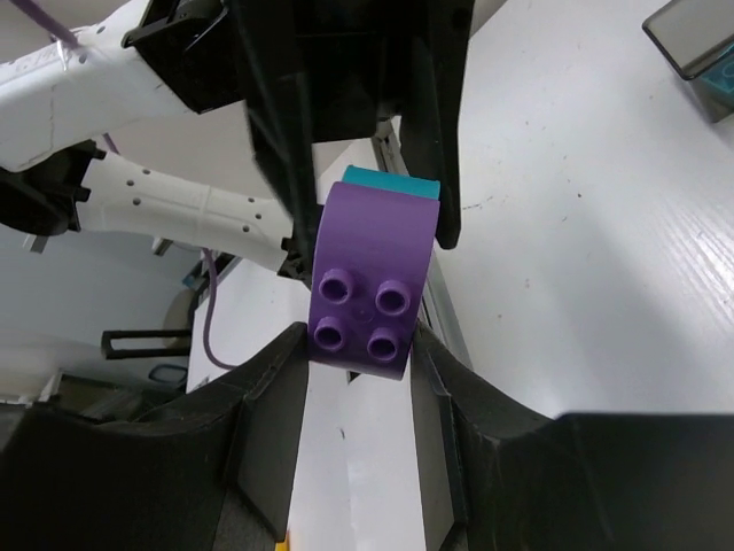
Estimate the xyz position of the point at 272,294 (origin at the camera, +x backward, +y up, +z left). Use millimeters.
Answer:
(-792, -39, 184)

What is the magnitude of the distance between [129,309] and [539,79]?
2.580 m

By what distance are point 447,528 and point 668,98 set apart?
1.427ft

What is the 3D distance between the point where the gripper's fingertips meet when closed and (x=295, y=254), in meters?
0.327

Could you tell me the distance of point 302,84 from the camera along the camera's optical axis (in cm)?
15.3

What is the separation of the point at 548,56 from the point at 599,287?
28.7cm

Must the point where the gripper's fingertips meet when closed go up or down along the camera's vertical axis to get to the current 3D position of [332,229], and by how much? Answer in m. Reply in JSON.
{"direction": "up", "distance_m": 0.031}

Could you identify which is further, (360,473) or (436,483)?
(360,473)

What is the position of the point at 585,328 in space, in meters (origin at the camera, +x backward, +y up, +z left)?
(-0.365, -0.046, -0.170)

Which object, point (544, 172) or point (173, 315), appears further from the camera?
point (173, 315)

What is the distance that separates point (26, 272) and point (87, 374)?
61.4cm

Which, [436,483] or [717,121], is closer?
[436,483]

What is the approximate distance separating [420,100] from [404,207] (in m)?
0.073

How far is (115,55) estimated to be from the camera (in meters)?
0.263

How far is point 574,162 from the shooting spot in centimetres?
42.9

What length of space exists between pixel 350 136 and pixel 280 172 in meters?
0.052

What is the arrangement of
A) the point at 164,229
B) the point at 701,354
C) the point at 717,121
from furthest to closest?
1. the point at 164,229
2. the point at 717,121
3. the point at 701,354

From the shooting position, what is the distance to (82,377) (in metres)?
2.403

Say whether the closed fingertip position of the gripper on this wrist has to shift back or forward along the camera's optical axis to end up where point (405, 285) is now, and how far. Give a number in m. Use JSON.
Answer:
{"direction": "back", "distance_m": 0.024}

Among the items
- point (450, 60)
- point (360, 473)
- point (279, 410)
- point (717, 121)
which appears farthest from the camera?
point (360, 473)

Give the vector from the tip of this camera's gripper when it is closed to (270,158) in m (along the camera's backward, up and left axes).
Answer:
(-0.035, 0.065, 0.038)

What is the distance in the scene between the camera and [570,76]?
1.540 ft

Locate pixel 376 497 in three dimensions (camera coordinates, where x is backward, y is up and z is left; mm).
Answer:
(-459, -231, 1)

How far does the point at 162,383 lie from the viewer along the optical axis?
2.598m

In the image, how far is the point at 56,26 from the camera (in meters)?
0.287

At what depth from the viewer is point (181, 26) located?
0.242m

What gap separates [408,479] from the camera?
17.21 inches
